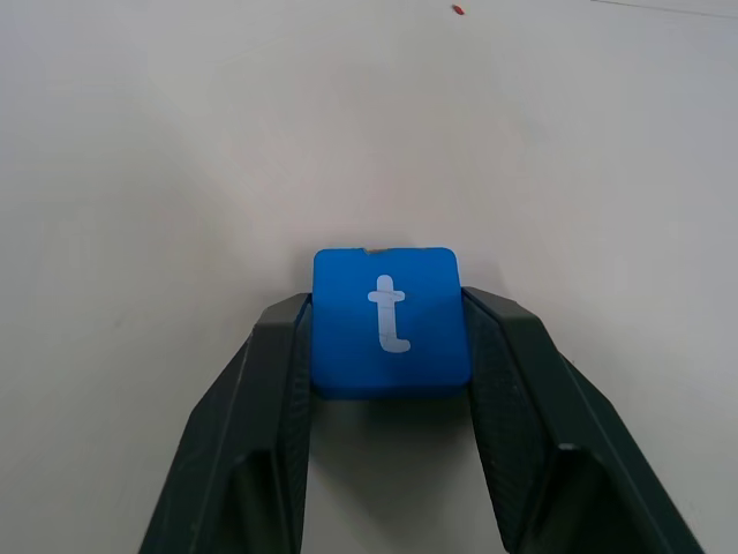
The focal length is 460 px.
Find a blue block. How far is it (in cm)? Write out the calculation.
Position in the image: (388, 308)
Endpoints: (390, 249), (390, 396)
Size in pixels = 396 - 249 = 147 px
True size ≈ 3.0 cm
Distance = focal length * true size / size in pixels = 460 * 3.0 / 147 = 9.4 cm
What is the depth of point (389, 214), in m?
0.122
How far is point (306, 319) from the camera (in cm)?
8.6
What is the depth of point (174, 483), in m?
0.057
